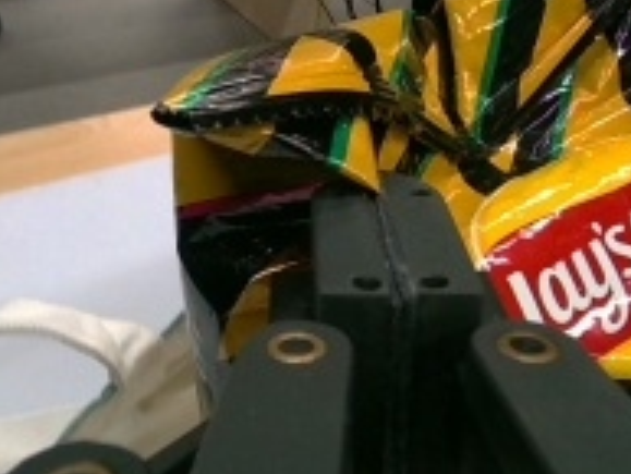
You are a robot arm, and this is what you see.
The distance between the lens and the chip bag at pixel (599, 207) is 112 millimetres.
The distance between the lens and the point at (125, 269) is 402 millimetres.
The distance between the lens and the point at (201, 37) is 1939 millimetres.
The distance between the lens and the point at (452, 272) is 84 millimetres.
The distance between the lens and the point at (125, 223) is 431 millimetres.
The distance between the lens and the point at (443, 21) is 154 millimetres.
